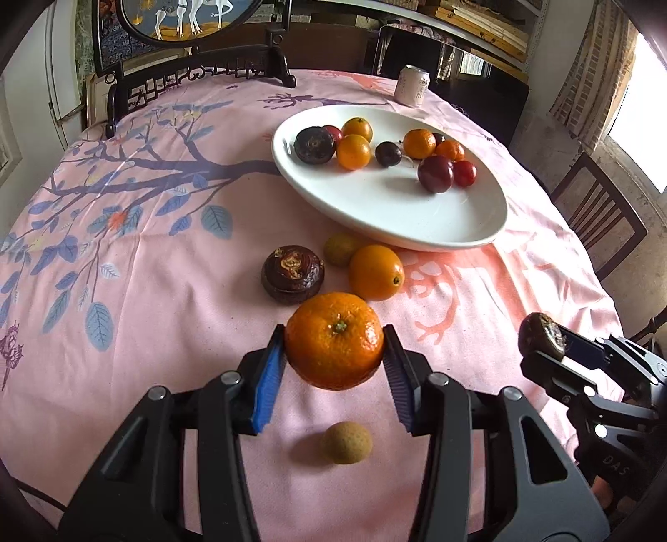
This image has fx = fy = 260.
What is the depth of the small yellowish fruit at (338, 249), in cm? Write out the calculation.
True size ~ 2.3 cm
Opposite edges: (330, 263), (349, 235)
Size in the image = sqrt((349 - 330)**2 + (263 - 235)**2) = 34 px
Depth = focal length * true size / size in the image = 260 * 2.3 / 34 = 17.6 cm
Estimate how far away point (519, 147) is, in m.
1.172
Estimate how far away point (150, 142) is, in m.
0.258
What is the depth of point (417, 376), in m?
0.081
